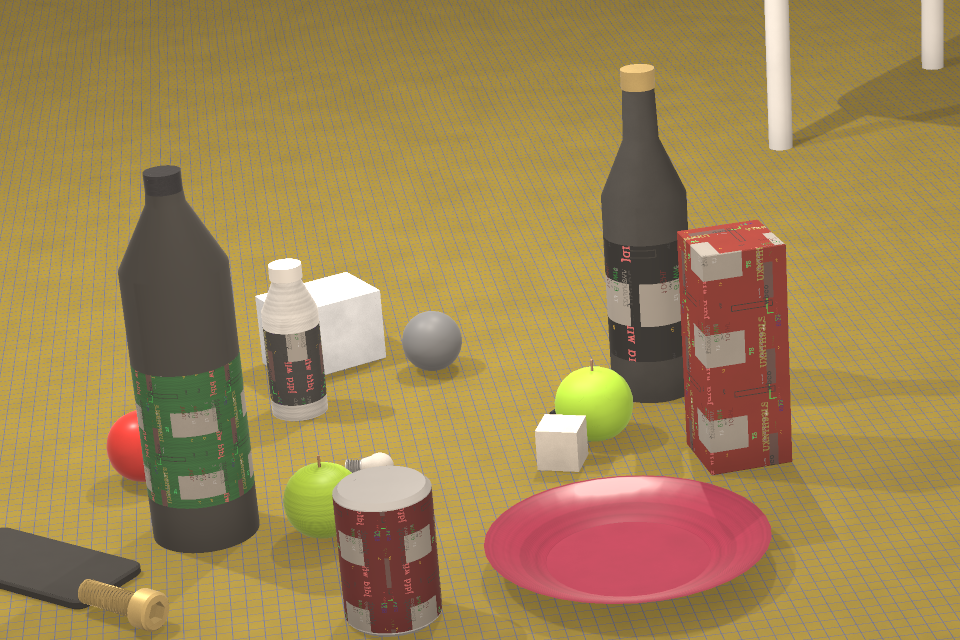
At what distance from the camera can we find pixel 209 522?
195.0 cm

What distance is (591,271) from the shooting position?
251.2cm

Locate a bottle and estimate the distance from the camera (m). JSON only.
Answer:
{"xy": [643, 249], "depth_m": 2.124}

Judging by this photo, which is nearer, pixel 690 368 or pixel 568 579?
pixel 568 579

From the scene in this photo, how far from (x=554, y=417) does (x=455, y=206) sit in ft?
2.34

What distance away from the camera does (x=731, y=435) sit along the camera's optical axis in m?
2.02

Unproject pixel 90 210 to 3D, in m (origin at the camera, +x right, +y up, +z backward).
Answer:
(-0.457, 0.128, -2.832)

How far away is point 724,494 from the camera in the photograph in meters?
1.94

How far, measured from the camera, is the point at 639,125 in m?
2.11

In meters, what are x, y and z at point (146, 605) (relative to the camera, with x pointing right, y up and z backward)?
(-0.252, -0.215, -1.822)

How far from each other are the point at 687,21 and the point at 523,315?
3.800ft

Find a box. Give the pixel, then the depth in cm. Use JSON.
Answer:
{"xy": [735, 346], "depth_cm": 198.8}

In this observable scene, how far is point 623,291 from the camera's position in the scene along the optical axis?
2147 mm

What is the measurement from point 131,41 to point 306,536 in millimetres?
1760

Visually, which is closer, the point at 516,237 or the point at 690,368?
the point at 690,368

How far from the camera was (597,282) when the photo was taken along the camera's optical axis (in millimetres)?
2479

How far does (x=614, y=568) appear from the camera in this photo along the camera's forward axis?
187.0 centimetres

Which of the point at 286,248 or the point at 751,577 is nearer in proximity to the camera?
the point at 751,577

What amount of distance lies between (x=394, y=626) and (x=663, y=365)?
473 mm
